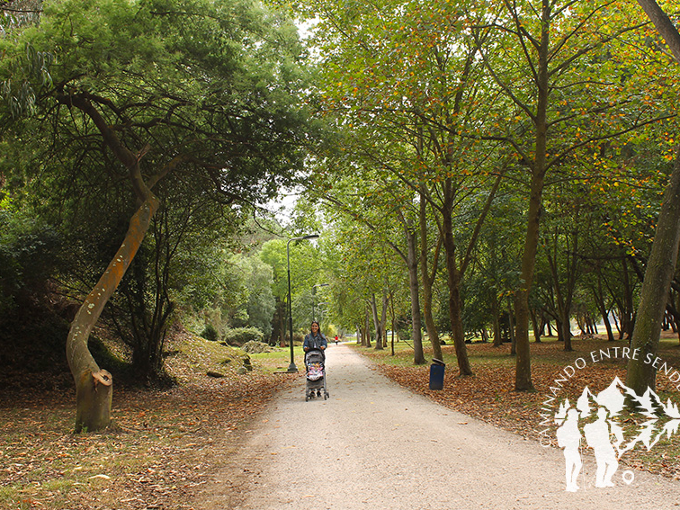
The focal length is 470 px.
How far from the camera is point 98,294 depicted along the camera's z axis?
31.1ft

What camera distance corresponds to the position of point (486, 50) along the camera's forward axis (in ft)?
44.3

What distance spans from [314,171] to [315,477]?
968 cm

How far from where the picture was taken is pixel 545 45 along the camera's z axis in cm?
1060

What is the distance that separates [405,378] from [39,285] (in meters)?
12.0

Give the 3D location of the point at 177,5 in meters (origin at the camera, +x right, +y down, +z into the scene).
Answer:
(-3.29, -5.05, 9.62)

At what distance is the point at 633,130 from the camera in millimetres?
11428

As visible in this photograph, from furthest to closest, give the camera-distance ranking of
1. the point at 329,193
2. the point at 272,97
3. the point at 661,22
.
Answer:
the point at 329,193 > the point at 272,97 > the point at 661,22

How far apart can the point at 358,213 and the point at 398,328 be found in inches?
1418

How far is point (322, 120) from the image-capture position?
12073mm

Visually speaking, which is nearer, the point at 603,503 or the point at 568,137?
the point at 603,503

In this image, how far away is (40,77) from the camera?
6.82m

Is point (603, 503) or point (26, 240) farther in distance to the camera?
point (26, 240)

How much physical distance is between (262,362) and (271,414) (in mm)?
18987

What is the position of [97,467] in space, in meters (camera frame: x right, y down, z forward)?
(-3.13, 2.74, 6.13)

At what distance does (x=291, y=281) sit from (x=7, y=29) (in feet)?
154

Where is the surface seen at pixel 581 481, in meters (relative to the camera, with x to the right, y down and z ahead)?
(2.47, 2.32, 4.83)

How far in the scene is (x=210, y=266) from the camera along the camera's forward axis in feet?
55.7

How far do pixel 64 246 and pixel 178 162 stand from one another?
435 centimetres

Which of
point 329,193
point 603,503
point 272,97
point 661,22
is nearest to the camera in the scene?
point 603,503

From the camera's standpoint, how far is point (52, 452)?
6.81 m

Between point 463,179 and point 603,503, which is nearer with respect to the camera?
point 603,503

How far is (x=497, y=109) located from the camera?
13.3 m
